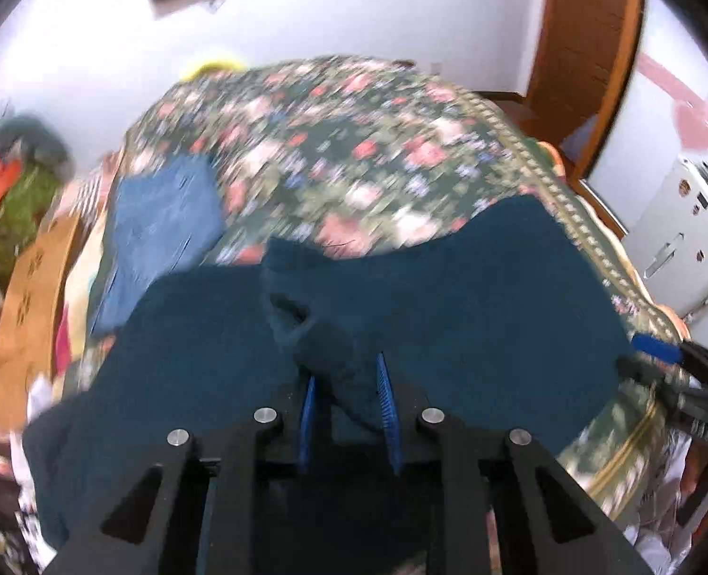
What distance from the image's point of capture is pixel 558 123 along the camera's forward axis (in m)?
1.447

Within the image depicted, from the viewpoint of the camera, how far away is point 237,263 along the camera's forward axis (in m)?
0.215

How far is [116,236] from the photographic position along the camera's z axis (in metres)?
0.341

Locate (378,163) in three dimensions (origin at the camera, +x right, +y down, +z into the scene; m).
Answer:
(0.030, -0.147, 0.323)

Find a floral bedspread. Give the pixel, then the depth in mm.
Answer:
(336, 139), 334 mm

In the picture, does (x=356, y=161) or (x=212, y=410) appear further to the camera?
(x=356, y=161)

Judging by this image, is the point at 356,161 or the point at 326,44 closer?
the point at 356,161

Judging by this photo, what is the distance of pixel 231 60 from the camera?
0.967m

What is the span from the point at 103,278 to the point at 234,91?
0.467 meters

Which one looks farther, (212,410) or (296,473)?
(212,410)

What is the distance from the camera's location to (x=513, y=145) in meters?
0.367

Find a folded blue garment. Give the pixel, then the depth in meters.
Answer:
(161, 219), 0.359 meters

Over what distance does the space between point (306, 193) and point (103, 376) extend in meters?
0.272

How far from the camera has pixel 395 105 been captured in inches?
15.85

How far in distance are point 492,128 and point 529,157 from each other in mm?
77

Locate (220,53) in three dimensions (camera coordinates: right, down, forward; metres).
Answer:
(-0.612, -1.095, 0.913)

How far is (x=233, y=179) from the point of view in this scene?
0.308 meters

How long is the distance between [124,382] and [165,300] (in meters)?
0.078

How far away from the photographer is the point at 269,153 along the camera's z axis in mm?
316
